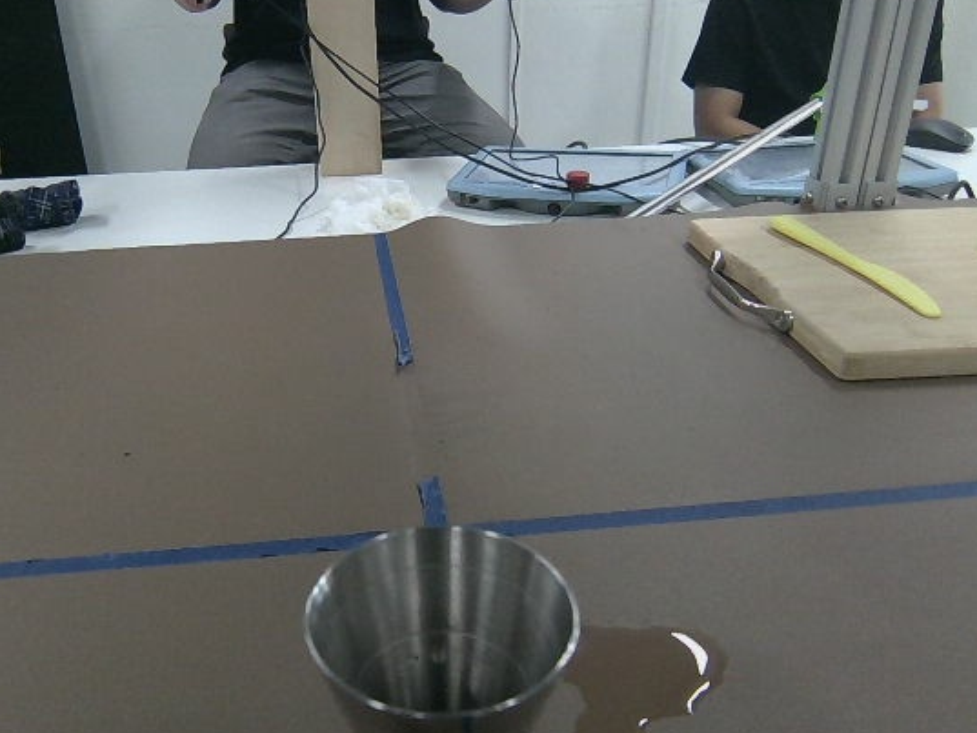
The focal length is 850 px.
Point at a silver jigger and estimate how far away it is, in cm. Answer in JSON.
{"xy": [443, 628], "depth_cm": 17.5}
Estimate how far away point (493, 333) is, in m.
0.53
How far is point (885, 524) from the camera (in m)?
0.35
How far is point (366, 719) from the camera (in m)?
0.14
